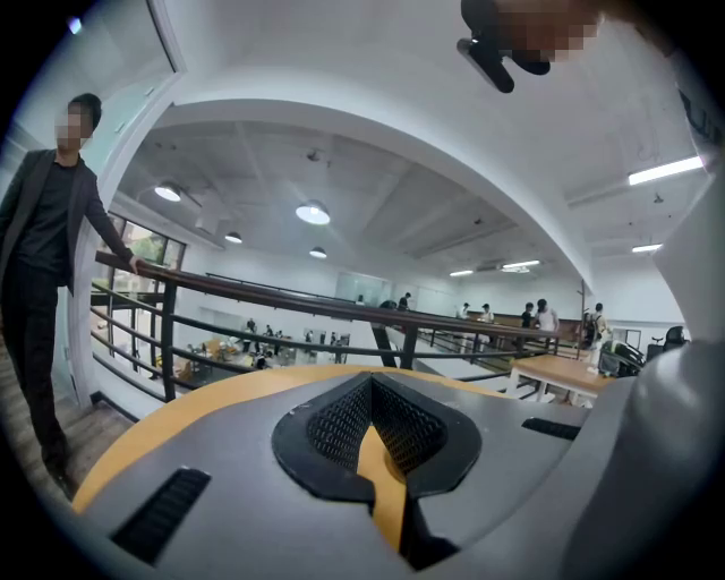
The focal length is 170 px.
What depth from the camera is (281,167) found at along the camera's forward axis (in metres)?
2.804

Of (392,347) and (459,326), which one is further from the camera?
(392,347)

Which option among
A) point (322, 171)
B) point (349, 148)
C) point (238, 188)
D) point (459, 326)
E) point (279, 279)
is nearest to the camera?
point (459, 326)

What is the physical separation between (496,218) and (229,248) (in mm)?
7828

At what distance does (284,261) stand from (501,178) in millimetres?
5814

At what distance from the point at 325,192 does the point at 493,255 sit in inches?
206.43

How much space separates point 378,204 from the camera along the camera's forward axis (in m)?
3.794

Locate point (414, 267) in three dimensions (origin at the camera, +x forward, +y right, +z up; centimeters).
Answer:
(636.6, 177.6, 81.9)

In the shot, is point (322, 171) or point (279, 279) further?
point (279, 279)

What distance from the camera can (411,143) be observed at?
3.082 ft

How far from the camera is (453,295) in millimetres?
6346

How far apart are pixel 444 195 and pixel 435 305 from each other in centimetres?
417.2

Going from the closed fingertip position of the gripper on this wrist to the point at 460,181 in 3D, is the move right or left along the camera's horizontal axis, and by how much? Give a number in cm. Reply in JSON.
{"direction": "right", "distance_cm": 75.6}

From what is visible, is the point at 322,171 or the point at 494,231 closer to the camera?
the point at 322,171

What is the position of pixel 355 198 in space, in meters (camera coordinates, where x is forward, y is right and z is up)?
(3.715, -0.280, 2.109)

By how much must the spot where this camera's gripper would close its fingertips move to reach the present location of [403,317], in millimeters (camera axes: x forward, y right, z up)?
(771, 184, -95)

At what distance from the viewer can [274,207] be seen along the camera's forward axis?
433.1cm

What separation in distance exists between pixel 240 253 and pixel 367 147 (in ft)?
16.876

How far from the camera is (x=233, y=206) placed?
3998 millimetres

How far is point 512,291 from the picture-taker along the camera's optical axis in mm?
4698

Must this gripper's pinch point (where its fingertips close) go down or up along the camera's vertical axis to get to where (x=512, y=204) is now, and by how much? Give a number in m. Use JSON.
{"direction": "up", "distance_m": 0.840}

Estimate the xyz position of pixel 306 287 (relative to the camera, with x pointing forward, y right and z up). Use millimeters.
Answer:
(5539, -2023, 76)

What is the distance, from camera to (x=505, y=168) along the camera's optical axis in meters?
1.220

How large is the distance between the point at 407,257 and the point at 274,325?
544.0cm

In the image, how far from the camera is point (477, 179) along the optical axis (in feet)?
3.594

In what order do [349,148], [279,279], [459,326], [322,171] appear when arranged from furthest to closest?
[279,279]
[322,171]
[349,148]
[459,326]

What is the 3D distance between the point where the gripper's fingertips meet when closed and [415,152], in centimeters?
140.9
